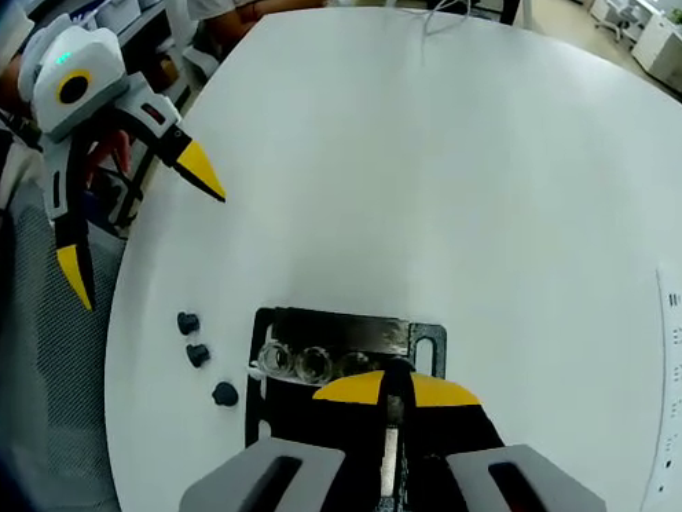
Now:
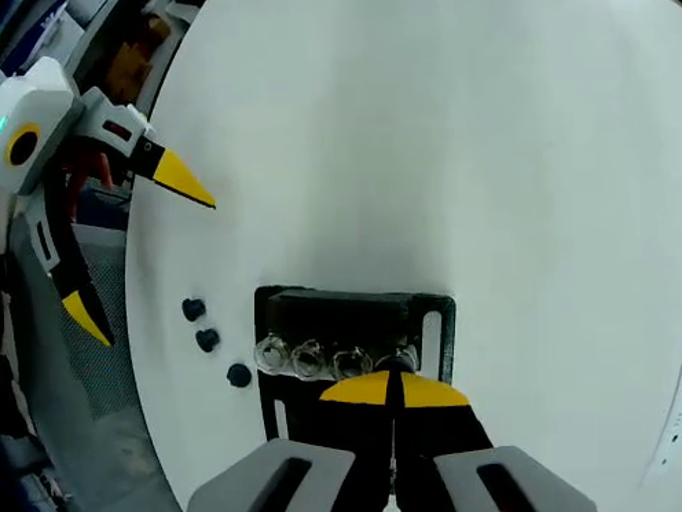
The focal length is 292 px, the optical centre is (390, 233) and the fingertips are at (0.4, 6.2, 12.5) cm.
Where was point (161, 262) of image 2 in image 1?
[159, 274]
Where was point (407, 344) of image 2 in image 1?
[408, 355]
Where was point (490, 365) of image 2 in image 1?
[479, 389]
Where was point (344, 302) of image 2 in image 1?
[348, 314]
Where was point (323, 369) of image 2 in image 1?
[329, 372]
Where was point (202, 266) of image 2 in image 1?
[202, 282]
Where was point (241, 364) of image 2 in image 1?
[228, 382]
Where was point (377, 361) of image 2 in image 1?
[384, 362]
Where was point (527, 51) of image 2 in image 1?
[507, 121]
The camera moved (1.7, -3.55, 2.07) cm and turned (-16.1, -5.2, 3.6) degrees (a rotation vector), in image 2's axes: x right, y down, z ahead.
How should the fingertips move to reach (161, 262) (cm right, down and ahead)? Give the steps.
In image 1: (159, 274)
Lens distortion: too large to triangulate
Depth by eye ≈ 20.2 cm
Right of the camera ≈ -20.6 cm
Down from the camera ≈ 2.6 cm
From the fingertips = (right, down, depth) - fingertips = (-20.6, 2.6, 20.2) - (0.4, 6.2, 12.5) = (-21.0, -3.6, 7.7) cm
Between the fingers? no
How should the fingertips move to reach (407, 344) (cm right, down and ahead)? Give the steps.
In image 1: (408, 355)
Lens distortion: small
Without the rotation = (408, 355) rotated by (16.1, 5.2, -3.6) degrees = (437, 265)
Parallax in y = 265 - 344 = -79 px
Pixels from centre = 265 - 233 = 32 px
Depth = (focal length · move down - pixels from centre · move ahead) / parallax = (292 · (-3.55) - 32 · 2.07) / (-79) = (-1036.6 - 66.24) / (-79) = -1102.84 / (-79) = 14.0 cm
Right of the camera ≈ 0.8 cm
Down from the camera ≈ 5.7 cm
From the fingertips = (right, down, depth) - fingertips = (0.8, 5.7, 14.0) - (0.4, 6.2, 12.5) = (0.4, -0.5, 1.5) cm
Between the fingers? no
